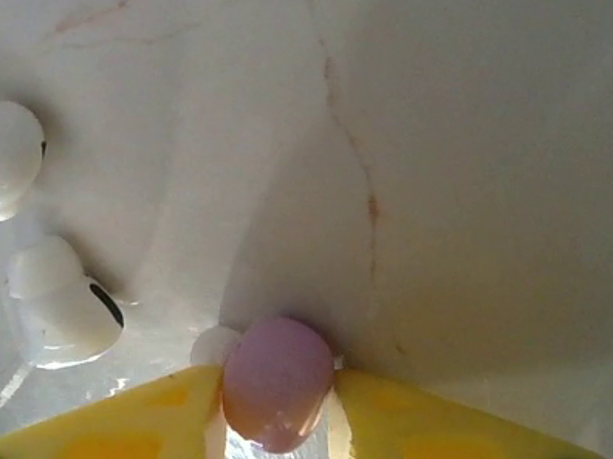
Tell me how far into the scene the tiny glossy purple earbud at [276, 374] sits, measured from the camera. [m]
Maybe 0.080 metres.
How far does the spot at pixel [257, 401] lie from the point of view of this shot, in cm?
It's about 8.1 centimetres away.
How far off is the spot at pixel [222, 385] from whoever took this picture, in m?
0.086 metres from the camera.
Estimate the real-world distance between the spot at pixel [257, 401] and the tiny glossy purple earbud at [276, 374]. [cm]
Just about 0.4 centimetres.
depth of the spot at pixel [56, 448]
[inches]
Around 2.6 inches.
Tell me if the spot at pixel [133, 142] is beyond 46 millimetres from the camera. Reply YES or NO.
YES.
